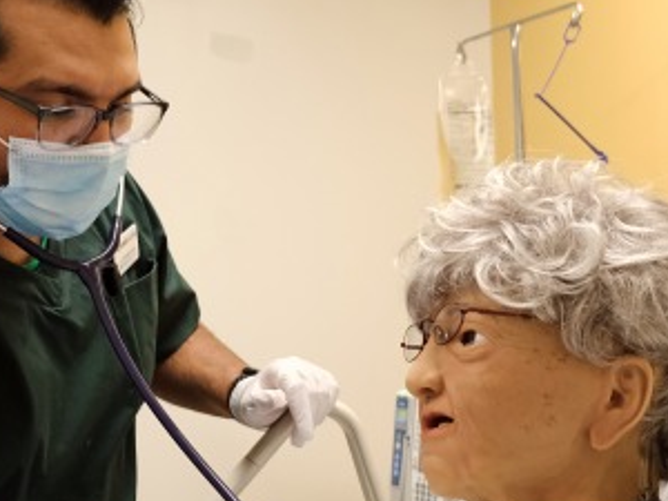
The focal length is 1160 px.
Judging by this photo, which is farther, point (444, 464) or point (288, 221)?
point (288, 221)

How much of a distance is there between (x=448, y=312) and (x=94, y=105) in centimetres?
55

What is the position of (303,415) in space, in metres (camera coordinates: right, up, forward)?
(-0.04, -0.24, 1.72)

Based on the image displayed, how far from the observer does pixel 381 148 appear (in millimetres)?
3403

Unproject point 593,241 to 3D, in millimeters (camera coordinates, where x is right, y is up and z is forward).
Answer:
(262, 9, 1166)

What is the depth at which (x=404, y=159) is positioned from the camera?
11.2ft

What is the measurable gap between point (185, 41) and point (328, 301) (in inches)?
32.7

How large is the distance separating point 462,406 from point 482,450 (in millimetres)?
50

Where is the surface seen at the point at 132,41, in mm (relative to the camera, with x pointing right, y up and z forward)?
(-265, 276, 1565)

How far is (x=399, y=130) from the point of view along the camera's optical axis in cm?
342

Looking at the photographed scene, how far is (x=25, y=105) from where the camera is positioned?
4.71ft

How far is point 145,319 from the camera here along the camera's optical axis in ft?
5.87

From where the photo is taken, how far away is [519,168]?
1.29m

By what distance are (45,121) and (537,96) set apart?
1.96m

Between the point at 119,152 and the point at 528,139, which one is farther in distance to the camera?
the point at 528,139

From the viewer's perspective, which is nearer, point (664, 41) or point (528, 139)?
point (664, 41)

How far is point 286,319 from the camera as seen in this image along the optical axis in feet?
10.7

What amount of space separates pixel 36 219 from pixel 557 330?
0.70 meters

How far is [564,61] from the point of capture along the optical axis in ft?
10.2

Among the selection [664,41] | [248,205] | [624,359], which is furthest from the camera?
[248,205]

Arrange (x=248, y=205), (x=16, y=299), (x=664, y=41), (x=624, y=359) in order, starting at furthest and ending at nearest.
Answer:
(x=248, y=205) > (x=664, y=41) > (x=16, y=299) > (x=624, y=359)

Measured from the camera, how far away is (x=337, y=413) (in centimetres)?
192

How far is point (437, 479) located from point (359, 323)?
2110 millimetres
